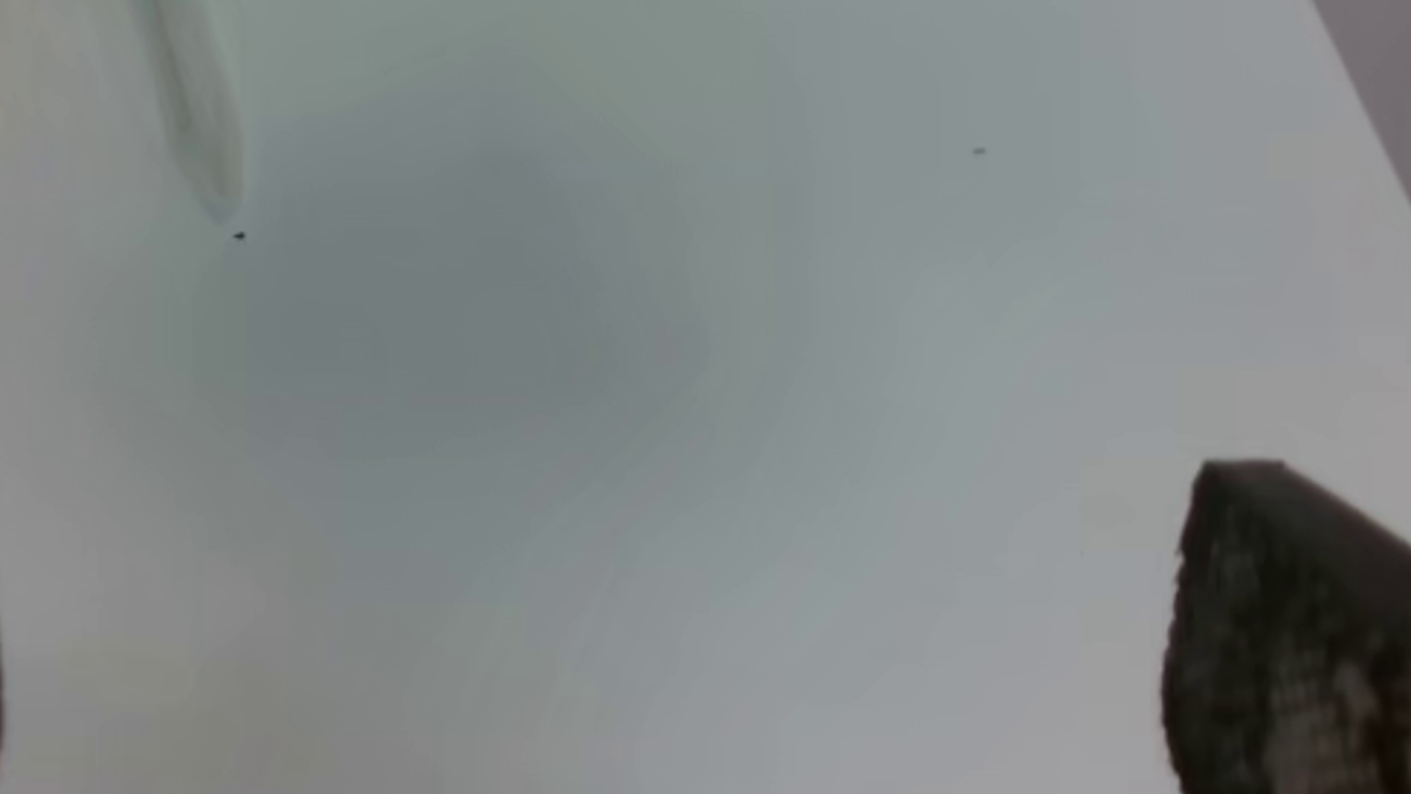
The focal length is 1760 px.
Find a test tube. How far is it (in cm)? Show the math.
Position in the image: (178, 56)
Edges: (148, 62), (215, 46)
Apparent size = sqrt((215 - 148)^2 + (62 - 46)^2) = 69 px
Real size: about 1.8 cm
Distance from the camera = focal length * real size / apparent size = 1760 * 1.8 / 69 = 45.9 cm
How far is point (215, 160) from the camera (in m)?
0.433
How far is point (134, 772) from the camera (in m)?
0.333
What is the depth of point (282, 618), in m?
0.354
